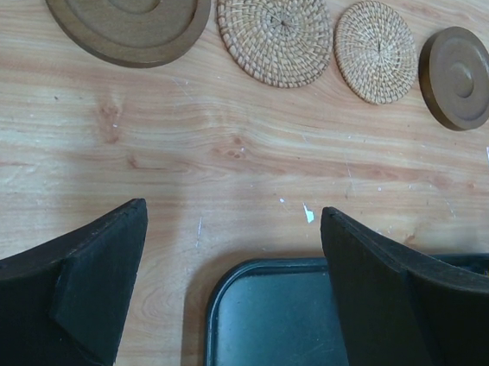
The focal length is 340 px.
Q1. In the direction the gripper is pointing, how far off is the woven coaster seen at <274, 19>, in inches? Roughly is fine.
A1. The woven coaster seen at <274, 19>: 7 in.

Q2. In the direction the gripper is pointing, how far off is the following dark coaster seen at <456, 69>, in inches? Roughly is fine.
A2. The following dark coaster seen at <456, 69>: 9 in.

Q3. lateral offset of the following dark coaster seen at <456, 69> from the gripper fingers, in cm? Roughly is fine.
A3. Roughly 23 cm right for the following dark coaster seen at <456, 69>.

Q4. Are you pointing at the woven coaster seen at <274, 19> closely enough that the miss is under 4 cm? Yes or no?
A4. Yes.

